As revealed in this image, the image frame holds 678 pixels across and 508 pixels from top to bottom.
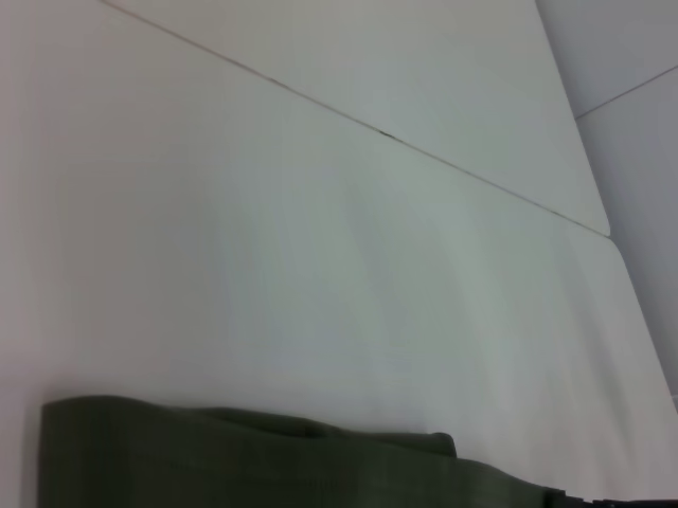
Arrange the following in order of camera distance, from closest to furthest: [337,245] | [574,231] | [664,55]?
[337,245] < [574,231] < [664,55]

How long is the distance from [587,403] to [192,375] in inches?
16.30

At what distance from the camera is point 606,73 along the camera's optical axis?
87.6 cm

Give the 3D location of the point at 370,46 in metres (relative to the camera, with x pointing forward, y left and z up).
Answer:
(0.510, -0.030, 0.167)

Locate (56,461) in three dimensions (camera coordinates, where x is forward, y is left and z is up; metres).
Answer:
(0.217, 0.091, -0.068)

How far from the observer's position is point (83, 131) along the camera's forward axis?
0.278 metres

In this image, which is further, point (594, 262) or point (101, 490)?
point (594, 262)

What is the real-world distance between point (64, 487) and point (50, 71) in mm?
171

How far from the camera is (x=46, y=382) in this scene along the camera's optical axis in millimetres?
227

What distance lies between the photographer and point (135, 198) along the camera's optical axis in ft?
0.935

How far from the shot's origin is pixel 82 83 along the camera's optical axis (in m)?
0.287

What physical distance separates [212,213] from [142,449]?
0.125m

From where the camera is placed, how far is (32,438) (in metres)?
0.217

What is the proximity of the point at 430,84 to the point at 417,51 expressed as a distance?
3.3cm

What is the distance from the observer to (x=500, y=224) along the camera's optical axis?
571 millimetres

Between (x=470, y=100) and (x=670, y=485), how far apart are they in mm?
427

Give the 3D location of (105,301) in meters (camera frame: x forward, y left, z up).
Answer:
(0.256, 0.089, -0.017)

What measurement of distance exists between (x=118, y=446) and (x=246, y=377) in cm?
7.8

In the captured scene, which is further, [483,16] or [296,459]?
[483,16]

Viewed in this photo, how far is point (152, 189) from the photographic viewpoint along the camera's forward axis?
11.57 inches

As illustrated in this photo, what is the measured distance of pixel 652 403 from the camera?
0.690 m

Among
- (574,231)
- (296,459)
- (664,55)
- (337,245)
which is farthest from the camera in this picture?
(664,55)

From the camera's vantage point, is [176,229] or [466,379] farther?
[466,379]
